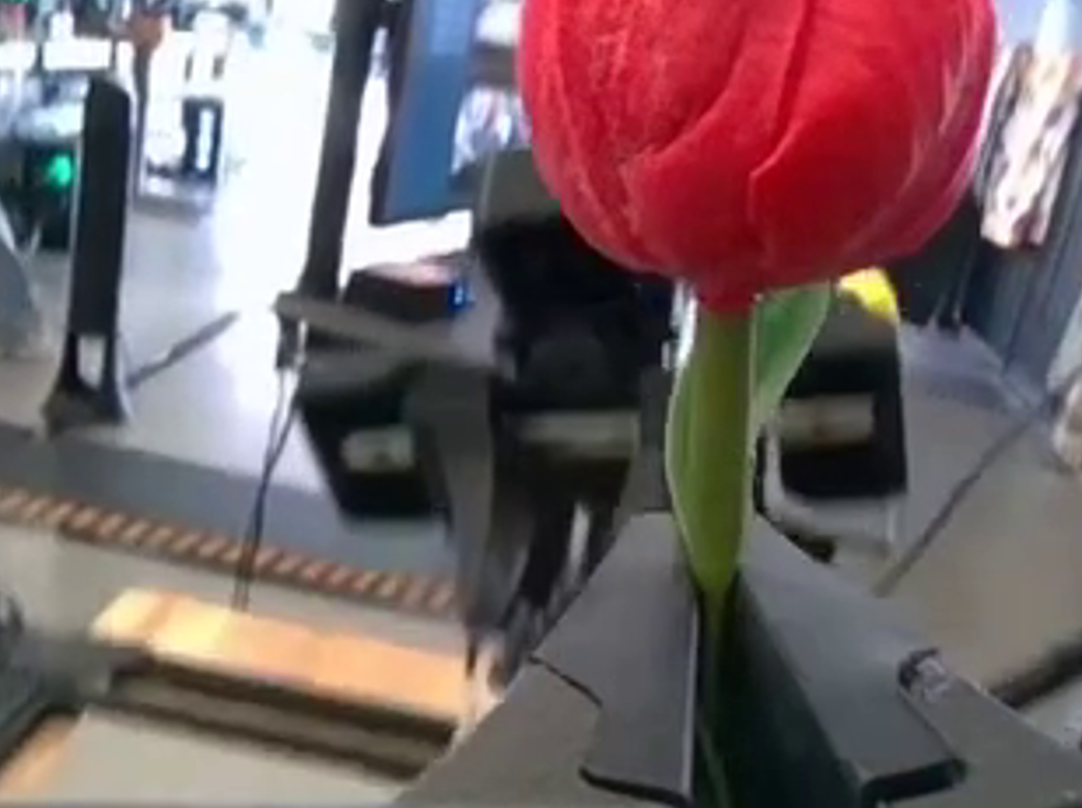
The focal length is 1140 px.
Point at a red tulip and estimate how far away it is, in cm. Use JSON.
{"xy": [754, 36], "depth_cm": 8.2}
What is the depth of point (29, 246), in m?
4.508
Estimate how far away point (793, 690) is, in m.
0.075
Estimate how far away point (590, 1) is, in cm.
8.7
